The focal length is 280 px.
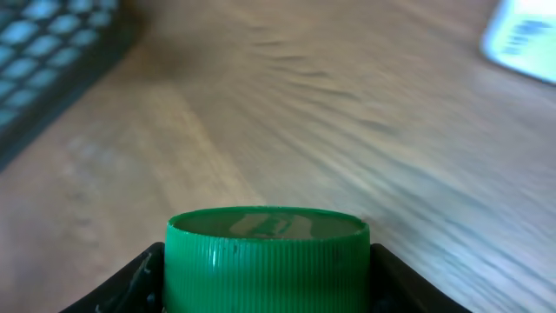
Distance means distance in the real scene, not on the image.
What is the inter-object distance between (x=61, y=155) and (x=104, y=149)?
7.7 cm

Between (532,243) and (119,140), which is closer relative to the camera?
(532,243)

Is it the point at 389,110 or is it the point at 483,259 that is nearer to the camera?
the point at 483,259

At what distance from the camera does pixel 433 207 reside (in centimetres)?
19.4

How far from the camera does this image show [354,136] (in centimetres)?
22.9

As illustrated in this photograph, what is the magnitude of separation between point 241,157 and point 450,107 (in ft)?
0.57

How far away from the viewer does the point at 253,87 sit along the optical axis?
0.920 ft

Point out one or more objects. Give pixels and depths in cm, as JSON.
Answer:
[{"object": "green ribbed lid", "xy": [267, 256], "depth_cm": 6.5}]

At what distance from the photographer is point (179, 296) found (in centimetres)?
7.4

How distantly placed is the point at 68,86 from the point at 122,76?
0.223 feet

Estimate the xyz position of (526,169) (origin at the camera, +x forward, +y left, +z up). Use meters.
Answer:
(0.182, -0.164, -0.009)

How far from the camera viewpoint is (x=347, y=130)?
23.3 cm

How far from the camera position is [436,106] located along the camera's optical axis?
213mm

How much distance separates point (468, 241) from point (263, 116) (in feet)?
0.61

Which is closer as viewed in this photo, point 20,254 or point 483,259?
point 483,259

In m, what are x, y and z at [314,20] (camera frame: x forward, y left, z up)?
(0.280, -0.038, 0.134)

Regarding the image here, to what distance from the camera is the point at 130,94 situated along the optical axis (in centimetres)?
34.3

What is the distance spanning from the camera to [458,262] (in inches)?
7.07
